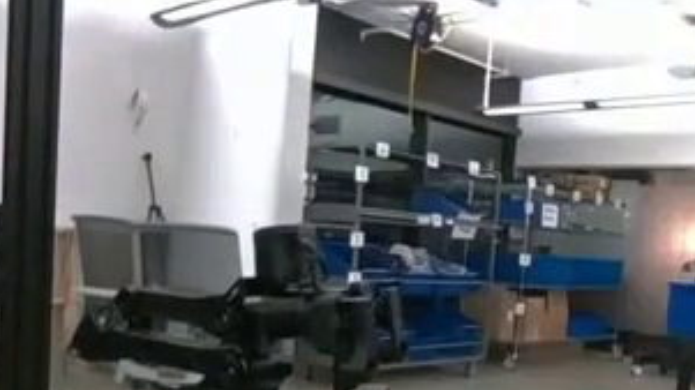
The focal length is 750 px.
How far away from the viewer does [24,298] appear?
0.772 metres

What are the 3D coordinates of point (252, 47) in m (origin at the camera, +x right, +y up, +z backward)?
(-0.560, 0.921, -5.126)

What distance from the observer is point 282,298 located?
0.892 meters

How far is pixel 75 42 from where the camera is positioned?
4.910 metres

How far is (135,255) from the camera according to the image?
11.063 ft

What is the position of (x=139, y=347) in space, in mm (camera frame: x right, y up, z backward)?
(-243, -185, -949)

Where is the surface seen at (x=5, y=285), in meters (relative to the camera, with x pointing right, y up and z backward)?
(-0.309, -0.087, -0.764)

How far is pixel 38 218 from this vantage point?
0.783 m

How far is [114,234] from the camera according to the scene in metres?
3.625

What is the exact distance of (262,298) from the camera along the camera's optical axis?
891 mm

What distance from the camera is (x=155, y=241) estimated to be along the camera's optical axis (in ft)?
10.772

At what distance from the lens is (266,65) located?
5110mm
